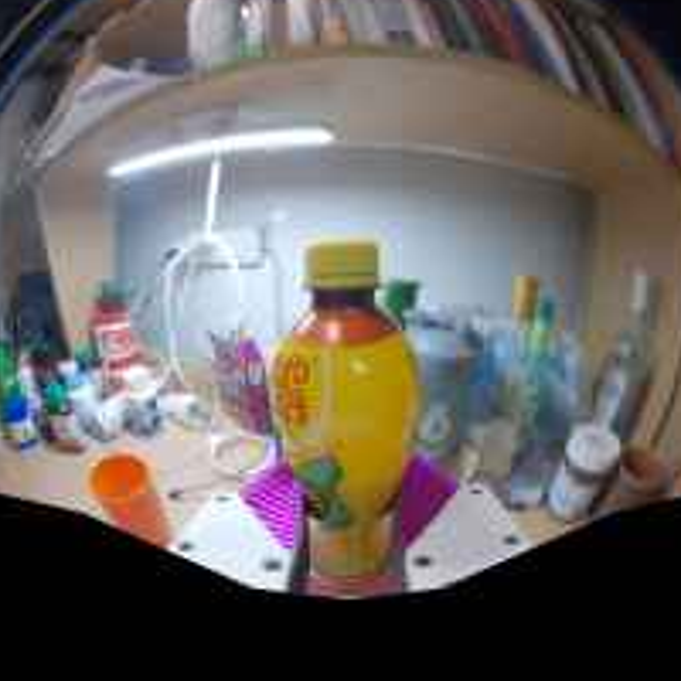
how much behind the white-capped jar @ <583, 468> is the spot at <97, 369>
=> 0.226 m
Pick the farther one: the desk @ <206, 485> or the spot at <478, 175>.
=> the spot at <478, 175>
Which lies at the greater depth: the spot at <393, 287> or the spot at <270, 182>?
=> the spot at <270, 182>
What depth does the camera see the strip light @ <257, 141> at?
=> 0.263 m
